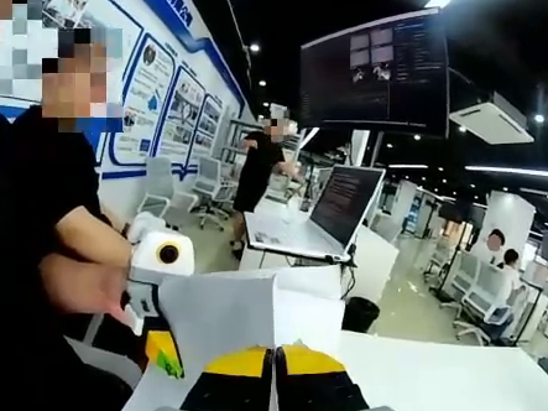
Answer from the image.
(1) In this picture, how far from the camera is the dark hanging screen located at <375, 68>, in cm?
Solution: 62.9 centimetres
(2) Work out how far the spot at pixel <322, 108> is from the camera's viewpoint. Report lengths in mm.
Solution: 844 millimetres
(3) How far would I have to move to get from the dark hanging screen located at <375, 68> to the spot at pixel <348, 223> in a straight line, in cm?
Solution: 45.2 centimetres
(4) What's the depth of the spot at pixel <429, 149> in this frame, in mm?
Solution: 4296 millimetres
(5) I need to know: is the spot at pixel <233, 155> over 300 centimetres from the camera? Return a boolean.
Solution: true
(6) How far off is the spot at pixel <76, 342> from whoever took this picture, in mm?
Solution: 350 millimetres
